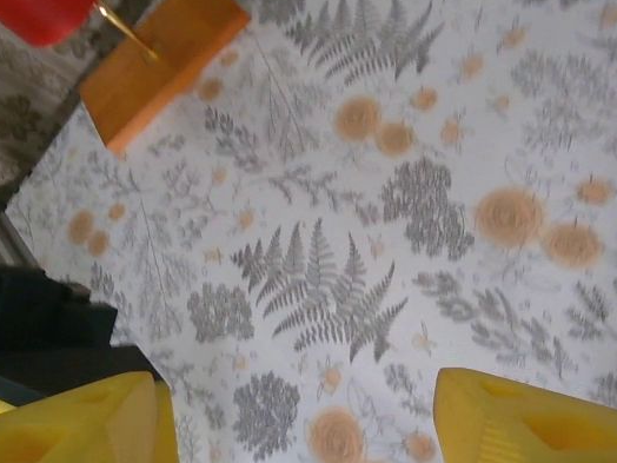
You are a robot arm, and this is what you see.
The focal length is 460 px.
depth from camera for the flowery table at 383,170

36.8 cm

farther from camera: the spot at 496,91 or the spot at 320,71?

the spot at 320,71

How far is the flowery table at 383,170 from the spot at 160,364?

25.6 cm

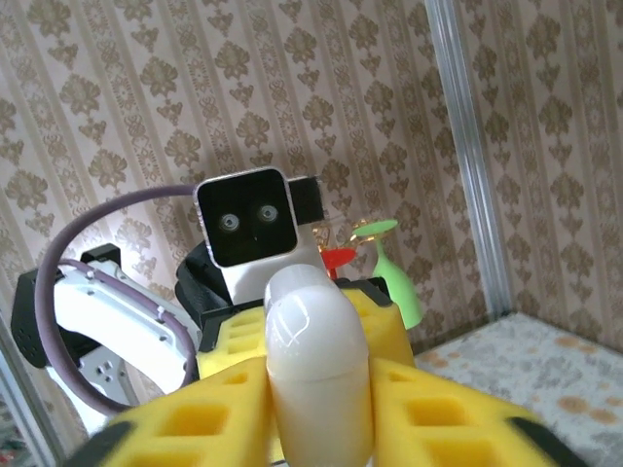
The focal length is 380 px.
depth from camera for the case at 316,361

7.4 cm

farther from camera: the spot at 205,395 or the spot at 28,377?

the spot at 28,377

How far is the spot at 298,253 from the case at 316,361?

11.7 cm

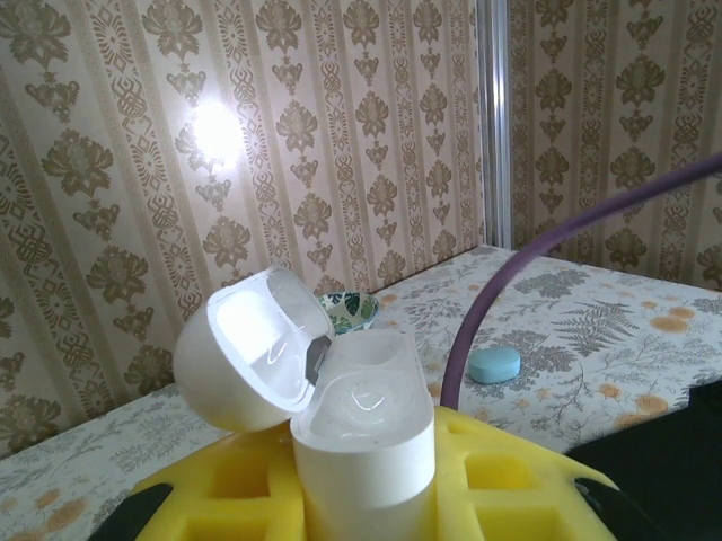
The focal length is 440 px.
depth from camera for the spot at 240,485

6.9 cm

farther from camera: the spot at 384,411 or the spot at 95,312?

the spot at 95,312

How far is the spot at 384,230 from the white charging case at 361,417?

72.6 cm

